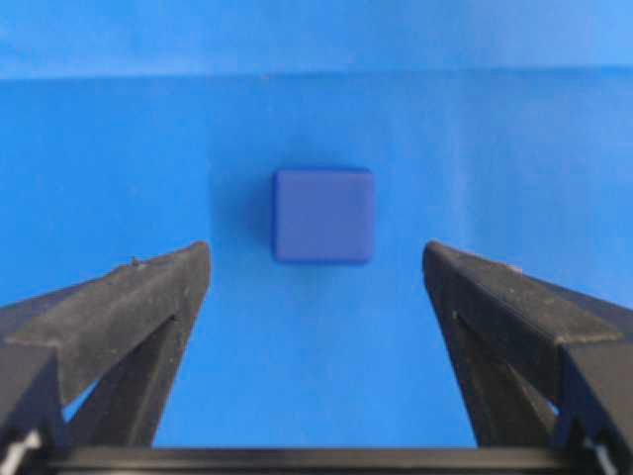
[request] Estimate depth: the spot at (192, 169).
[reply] Looks like 28.3 cm.
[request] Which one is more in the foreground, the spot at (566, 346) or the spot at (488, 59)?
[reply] The spot at (566, 346) is closest.
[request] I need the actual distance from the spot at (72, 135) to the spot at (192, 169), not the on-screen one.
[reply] Roughly 5.5 cm.
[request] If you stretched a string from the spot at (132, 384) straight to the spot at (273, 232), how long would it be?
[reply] I'd say 12.0 cm.
